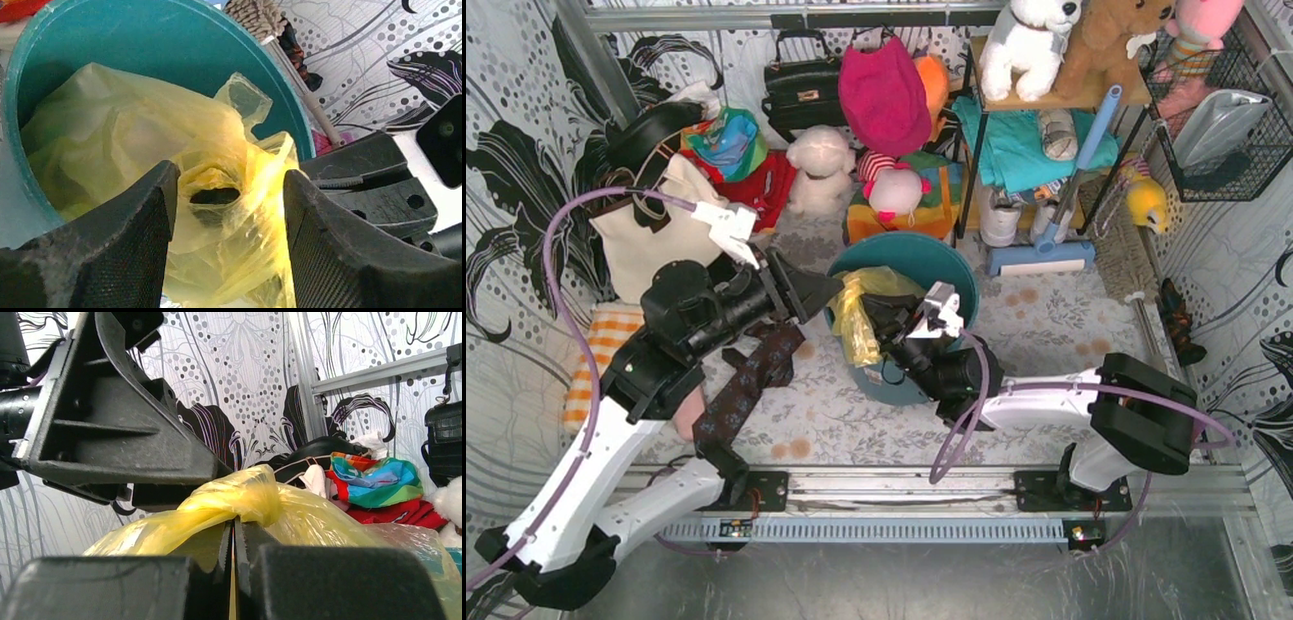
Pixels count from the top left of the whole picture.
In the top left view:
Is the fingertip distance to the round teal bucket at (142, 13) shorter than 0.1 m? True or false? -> False
